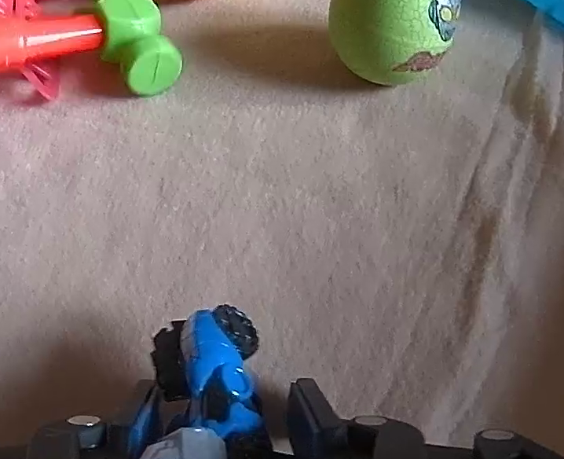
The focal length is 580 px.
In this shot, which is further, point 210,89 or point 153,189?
point 210,89

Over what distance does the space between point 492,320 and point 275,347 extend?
0.07m

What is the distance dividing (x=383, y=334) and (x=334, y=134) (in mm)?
79

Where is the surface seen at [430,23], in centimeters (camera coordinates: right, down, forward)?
(5.2, -7.1, 19.0)

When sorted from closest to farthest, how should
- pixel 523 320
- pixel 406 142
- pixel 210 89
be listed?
1. pixel 523 320
2. pixel 406 142
3. pixel 210 89

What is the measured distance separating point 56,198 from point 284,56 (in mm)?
109

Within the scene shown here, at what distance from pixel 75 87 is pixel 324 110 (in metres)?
0.11

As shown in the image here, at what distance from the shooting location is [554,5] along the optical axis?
224 mm

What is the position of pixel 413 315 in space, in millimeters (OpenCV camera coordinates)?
(40, 26, 175)

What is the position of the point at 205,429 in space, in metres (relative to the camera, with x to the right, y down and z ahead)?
(-0.015, 0.039, 0.110)

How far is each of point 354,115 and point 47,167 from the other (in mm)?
124

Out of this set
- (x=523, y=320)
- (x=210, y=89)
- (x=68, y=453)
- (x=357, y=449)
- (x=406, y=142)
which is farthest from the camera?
(x=210, y=89)

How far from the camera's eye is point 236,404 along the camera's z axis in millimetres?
117

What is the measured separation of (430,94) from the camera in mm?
220

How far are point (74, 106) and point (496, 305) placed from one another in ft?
0.61

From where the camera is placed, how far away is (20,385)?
176mm

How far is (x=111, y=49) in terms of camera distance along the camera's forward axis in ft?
0.76

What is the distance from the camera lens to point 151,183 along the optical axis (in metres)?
0.21

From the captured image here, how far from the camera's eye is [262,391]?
6.60 inches

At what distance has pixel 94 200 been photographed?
0.696ft

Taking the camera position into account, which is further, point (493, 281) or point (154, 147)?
point (154, 147)

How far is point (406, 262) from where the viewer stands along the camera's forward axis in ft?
0.60

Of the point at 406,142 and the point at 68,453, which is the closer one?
the point at 68,453
